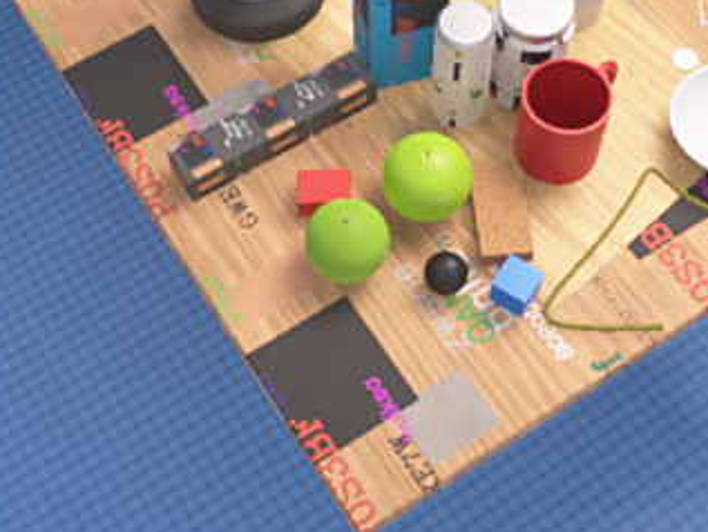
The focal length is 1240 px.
- what is distance of the ball at column 445, row 273 to the camera
- The depth is 1072 millimeters.
- Is pixel column 21, row 385 nearer than 1000 millimeters to the camera or not? (yes/no)
- No.
- depth from camera for pixel column 161, row 513
- Estimated at 1696 millimeters.
- How much distance separates the camera from the block at column 517, row 287?
- 1069 millimeters or so.
- From where this photo was taken, how far away is pixel column 461, row 39?
- I'd say 1061 millimeters.
- How far is pixel column 304, row 88 from me, looking through this camera?
- Around 1158 millimeters.
- What's the camera's distance to pixel column 380, row 57?
- 1150 millimeters or so.
